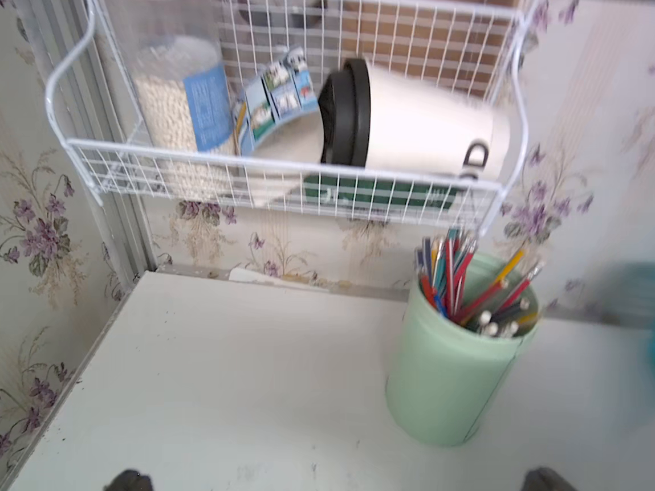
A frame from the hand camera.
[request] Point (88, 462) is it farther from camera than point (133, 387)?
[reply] no
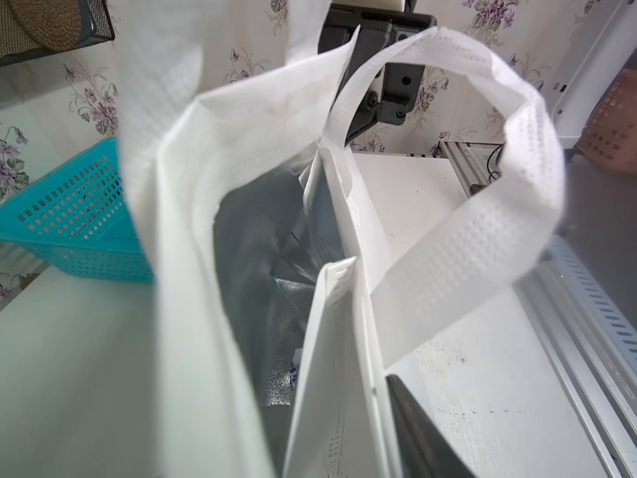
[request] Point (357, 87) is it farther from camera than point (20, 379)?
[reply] no
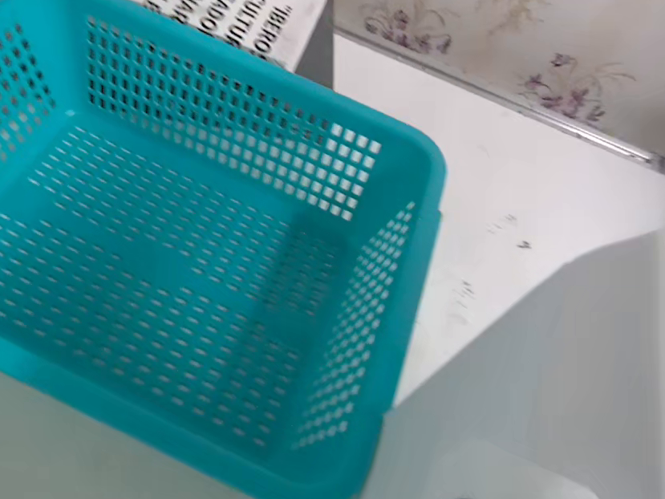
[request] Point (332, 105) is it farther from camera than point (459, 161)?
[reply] no
